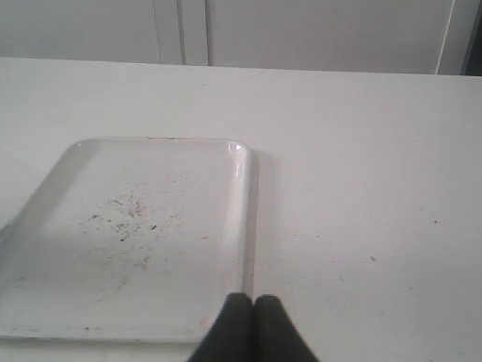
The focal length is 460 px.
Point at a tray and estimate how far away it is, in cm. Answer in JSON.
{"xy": [123, 250], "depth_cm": 37.3}
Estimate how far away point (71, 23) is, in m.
1.175
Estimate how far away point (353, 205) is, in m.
0.425
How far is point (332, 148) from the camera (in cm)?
51.0
